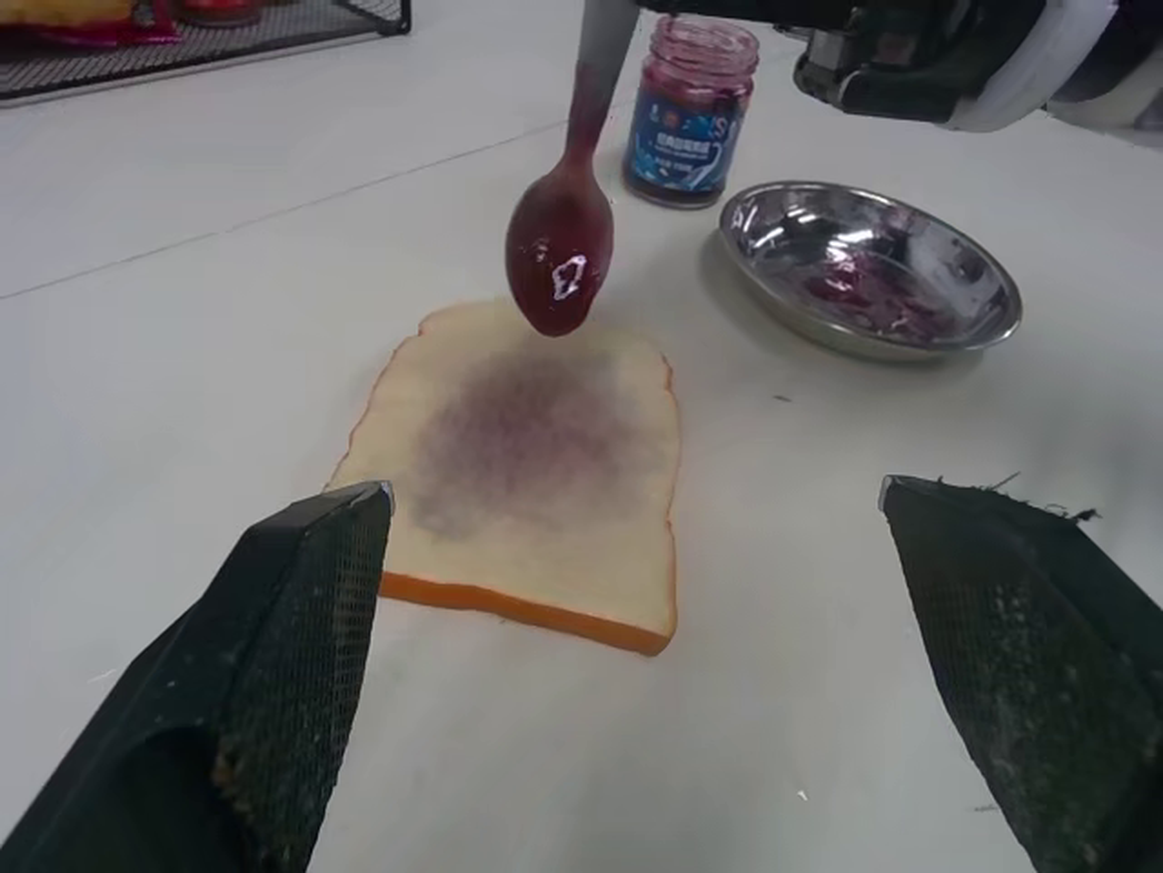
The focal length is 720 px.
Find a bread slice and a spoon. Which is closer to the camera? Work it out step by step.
Bread slice: at (527, 446), depth ≈ 23.3 cm
Spoon: at (558, 240), depth ≈ 18.5 cm
Depths: 18.5 < 23.3
Closer to the camera: spoon
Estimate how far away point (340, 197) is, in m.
0.343
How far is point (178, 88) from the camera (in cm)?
39.8
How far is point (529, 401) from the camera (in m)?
0.248
